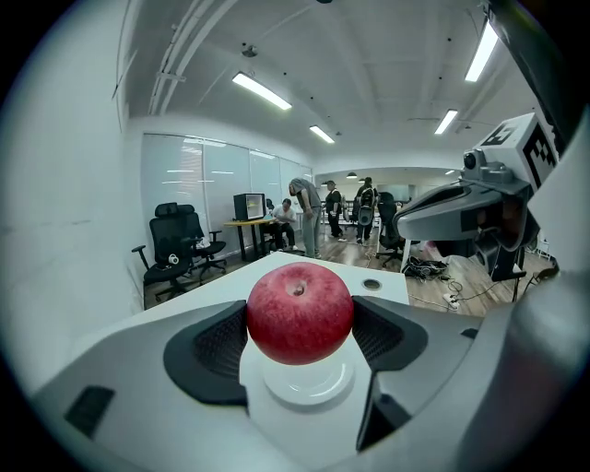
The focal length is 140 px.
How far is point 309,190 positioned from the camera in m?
2.05

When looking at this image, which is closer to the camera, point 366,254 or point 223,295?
point 223,295

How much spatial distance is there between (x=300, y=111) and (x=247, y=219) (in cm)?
312.6

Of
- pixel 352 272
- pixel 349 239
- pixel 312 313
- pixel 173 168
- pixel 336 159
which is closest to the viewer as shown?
pixel 312 313

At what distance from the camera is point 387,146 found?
358.3 cm

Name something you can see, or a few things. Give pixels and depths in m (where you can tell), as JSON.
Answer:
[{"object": "plate", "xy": [309, 382]}, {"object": "apple", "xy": [300, 313], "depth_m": 0.068}]

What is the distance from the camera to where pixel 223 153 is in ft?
7.65

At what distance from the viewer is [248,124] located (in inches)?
103.64

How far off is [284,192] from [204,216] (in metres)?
2.33

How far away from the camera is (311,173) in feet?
16.75

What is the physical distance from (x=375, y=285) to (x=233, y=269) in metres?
2.21

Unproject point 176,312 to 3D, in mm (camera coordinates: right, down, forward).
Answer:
(-333, 215, 282)

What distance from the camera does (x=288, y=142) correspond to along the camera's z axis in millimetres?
3855

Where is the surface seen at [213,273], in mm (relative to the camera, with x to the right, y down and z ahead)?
(-1342, 625, 1999)

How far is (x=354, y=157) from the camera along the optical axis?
14.147ft

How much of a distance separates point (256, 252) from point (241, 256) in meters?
0.33

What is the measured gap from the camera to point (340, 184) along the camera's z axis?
5787 millimetres

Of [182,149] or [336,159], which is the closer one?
[182,149]
